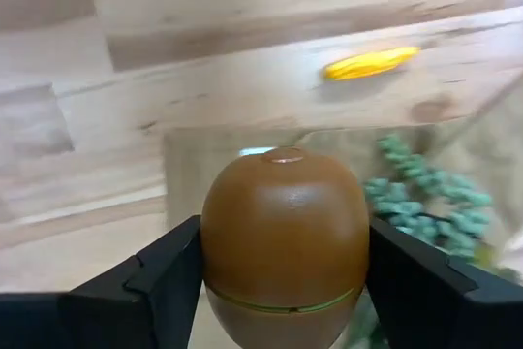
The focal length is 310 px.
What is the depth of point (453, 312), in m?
0.062
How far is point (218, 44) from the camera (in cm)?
20.8
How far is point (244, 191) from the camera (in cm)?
8.5
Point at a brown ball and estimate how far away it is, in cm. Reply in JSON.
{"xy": [284, 241], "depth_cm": 8.0}
